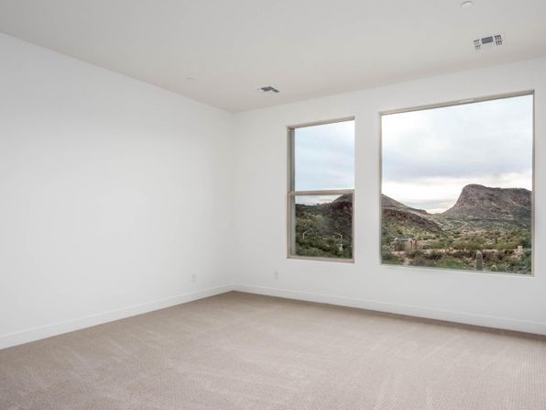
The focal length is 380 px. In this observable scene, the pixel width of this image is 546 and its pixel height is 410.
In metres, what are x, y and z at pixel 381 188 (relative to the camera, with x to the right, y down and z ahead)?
(1.43, -0.21, 4.92)

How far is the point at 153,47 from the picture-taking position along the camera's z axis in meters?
3.94

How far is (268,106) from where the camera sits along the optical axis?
19.5 ft

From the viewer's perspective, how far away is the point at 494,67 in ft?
13.5

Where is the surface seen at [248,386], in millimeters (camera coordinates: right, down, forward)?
(-168, 1324, 2777)

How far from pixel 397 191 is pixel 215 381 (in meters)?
3.22

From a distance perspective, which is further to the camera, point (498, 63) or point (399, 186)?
point (399, 186)

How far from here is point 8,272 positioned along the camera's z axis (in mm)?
3753

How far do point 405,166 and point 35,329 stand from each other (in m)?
4.46

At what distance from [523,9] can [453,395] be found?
300 cm

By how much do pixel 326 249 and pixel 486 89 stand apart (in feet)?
9.28

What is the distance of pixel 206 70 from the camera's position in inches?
177

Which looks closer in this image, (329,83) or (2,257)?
(2,257)

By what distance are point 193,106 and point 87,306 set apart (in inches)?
118

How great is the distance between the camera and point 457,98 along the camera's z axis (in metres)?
4.33

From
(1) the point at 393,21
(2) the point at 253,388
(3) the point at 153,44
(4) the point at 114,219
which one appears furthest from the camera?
(4) the point at 114,219

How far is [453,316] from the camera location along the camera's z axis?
425 centimetres

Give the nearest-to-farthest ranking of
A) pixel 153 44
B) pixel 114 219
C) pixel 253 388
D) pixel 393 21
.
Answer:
pixel 253 388 → pixel 393 21 → pixel 153 44 → pixel 114 219

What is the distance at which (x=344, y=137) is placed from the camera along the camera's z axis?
534cm

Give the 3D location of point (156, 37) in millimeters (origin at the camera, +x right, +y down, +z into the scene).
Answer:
(-1062, -1544, 3709)

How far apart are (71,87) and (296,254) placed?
11.4ft

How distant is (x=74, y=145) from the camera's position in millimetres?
4321
